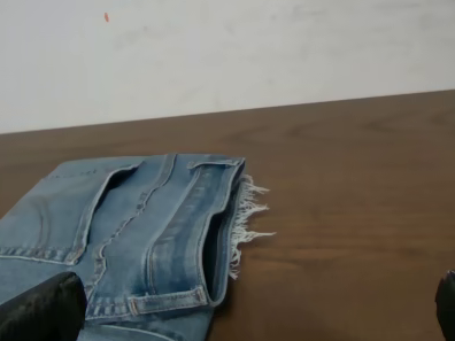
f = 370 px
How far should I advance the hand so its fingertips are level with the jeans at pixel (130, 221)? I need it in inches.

That'd be 6.8 in.

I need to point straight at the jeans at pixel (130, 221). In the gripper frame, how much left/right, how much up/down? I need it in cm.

The gripper should go 10.3 cm to the left and 10.1 cm down.

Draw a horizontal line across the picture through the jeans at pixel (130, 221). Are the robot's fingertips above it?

No.

